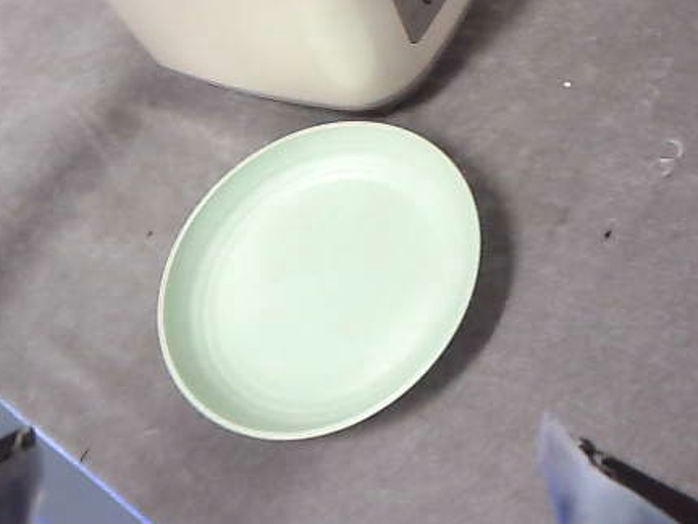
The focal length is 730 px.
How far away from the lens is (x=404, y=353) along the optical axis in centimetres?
38.9

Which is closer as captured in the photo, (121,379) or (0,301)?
(121,379)

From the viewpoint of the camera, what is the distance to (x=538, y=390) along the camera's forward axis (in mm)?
360

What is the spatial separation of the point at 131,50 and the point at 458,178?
347 millimetres

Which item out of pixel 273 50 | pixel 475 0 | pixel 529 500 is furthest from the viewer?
pixel 475 0

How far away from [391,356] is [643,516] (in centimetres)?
29.0

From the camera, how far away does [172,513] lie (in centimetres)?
40.3

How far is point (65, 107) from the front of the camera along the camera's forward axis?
24.30 inches

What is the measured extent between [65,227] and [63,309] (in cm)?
7.3

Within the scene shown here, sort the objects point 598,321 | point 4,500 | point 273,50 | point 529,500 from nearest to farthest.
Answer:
point 4,500 < point 529,500 < point 598,321 < point 273,50

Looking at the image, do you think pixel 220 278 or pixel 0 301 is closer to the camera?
pixel 220 278

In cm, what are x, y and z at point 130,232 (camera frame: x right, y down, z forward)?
(-15.8, -2.2, 52.0)

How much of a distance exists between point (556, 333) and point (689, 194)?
3.76 inches

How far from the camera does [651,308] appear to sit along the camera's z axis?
14.13 inches

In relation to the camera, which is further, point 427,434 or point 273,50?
point 273,50

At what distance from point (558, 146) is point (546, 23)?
93mm

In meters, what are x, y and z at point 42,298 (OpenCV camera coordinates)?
(-0.224, 0.026, 0.521)

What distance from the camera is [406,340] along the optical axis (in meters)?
0.392

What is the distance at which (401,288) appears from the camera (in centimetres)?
41.0

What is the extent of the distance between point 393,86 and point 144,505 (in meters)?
0.289

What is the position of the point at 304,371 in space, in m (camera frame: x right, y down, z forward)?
(-0.025, 0.062, 0.409)

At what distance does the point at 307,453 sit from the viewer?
39.0cm

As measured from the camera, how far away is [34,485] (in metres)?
0.119
